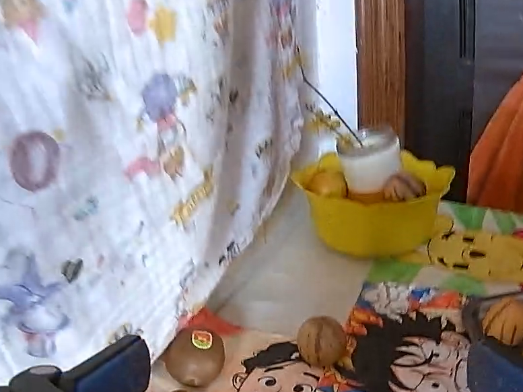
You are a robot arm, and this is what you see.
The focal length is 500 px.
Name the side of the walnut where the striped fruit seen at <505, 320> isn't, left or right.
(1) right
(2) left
2
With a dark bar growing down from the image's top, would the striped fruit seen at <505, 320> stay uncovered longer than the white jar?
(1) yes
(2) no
1
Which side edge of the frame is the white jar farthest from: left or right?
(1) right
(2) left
2
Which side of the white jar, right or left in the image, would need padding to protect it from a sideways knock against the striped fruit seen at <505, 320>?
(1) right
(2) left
1
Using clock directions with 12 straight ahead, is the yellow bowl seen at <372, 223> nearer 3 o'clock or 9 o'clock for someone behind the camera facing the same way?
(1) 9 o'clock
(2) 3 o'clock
2
